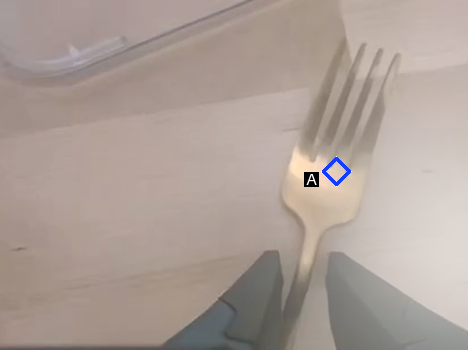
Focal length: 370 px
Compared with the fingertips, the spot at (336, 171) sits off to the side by 8 millimetres to the right.
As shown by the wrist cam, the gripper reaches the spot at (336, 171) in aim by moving up.
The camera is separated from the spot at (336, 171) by 107 millimetres.
